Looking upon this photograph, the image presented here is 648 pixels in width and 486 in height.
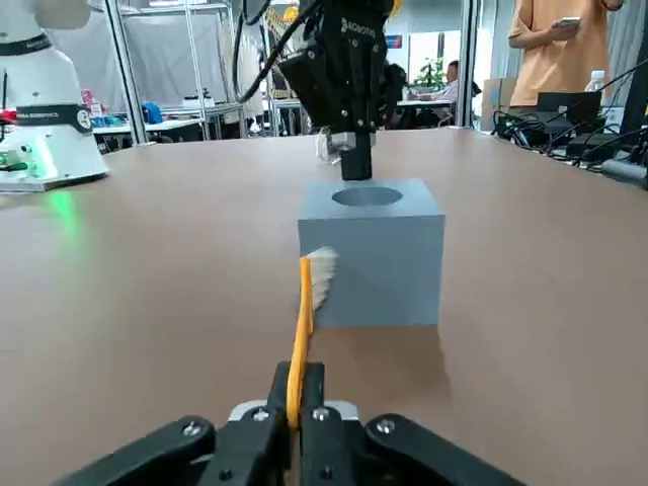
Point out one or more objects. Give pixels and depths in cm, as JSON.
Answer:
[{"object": "orange-handled brush", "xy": [299, 334], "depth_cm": 15.8}, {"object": "orange shirt", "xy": [557, 52], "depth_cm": 158.7}, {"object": "cube", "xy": [373, 253], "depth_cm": 24.4}]

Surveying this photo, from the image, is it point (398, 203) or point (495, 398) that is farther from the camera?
point (398, 203)

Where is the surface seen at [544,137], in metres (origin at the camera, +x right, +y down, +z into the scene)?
(0.527, -0.259, 0.938)

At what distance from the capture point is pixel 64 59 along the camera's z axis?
74.1 centimetres

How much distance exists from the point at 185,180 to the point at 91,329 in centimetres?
52.8

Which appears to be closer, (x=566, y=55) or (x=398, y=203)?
(x=398, y=203)

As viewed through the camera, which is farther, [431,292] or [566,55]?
[566,55]

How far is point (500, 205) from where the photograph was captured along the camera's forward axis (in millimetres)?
517

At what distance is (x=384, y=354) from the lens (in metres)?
0.242

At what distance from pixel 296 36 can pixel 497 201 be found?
0.358 metres

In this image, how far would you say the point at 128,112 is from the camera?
140.7 cm

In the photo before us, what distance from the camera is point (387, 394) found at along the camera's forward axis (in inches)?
8.32

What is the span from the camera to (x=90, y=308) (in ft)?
1.042

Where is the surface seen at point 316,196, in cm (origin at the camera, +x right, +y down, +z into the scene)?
(-0.6, -3.4, 27.8)

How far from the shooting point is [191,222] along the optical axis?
0.520m

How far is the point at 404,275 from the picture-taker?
250mm

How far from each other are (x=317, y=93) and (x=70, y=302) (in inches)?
10.49

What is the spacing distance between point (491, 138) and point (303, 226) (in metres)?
1.014
